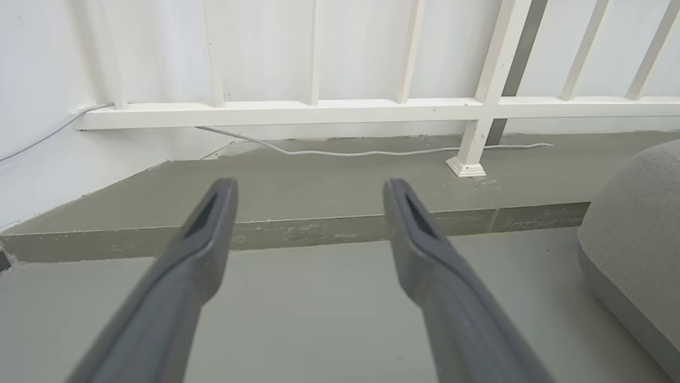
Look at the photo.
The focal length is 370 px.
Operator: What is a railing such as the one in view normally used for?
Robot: It is normally used as a barrier to prevent people from falling.
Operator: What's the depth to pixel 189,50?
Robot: ~801 mm
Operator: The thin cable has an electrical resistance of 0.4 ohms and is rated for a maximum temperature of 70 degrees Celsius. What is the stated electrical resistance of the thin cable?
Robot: It is 0.4 ohms.
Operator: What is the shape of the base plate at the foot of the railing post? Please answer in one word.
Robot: Square
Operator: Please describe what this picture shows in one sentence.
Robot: The picture shows two grey gripper fingers extending over a grey floor towards a raised ledge, with a white railing, a thin loose cable and a white wall behind it, and a rounded grey object at the right.
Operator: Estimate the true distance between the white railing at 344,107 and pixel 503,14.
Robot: ~367 mm
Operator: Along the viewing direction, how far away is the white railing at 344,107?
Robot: ~766 mm
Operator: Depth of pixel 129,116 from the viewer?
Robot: ~672 mm
